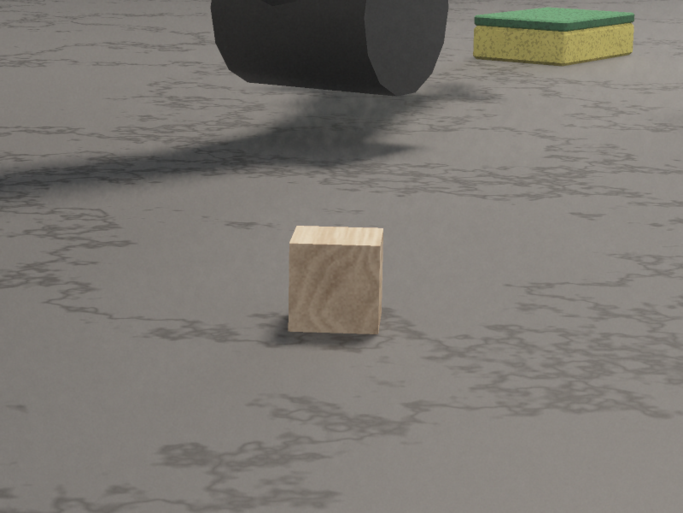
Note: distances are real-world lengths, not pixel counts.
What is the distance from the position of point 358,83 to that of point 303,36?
28 mm

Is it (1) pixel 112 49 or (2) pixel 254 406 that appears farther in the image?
(1) pixel 112 49

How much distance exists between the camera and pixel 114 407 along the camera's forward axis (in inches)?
14.46

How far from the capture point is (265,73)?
71.7 cm

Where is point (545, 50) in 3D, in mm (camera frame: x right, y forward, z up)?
(119, 1043, 120)

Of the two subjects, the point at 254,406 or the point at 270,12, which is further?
the point at 270,12

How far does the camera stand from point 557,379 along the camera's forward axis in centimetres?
39.4

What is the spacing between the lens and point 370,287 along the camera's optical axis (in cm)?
42.7

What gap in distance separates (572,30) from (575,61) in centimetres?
1.9

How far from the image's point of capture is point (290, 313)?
42.9 centimetres

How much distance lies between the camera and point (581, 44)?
1054mm

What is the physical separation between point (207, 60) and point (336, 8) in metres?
0.369

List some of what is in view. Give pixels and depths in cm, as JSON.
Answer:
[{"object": "block", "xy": [335, 280], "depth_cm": 42.7}]

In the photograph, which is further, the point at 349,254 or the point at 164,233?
the point at 164,233

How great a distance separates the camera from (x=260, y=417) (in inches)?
14.26

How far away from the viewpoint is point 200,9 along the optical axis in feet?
4.629

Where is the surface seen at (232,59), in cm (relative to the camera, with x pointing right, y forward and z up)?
(-4.4, 71.8, 7.9)

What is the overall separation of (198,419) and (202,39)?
0.824 m
